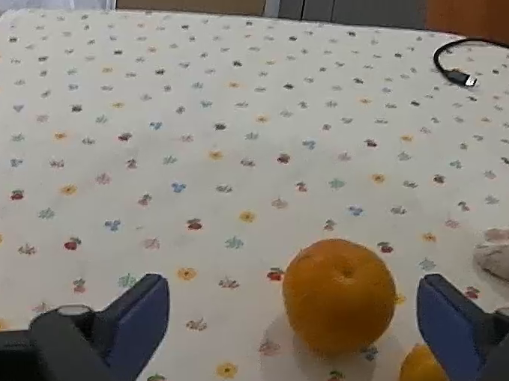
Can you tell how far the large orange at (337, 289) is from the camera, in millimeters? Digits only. 188
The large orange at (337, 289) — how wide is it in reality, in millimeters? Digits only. 40
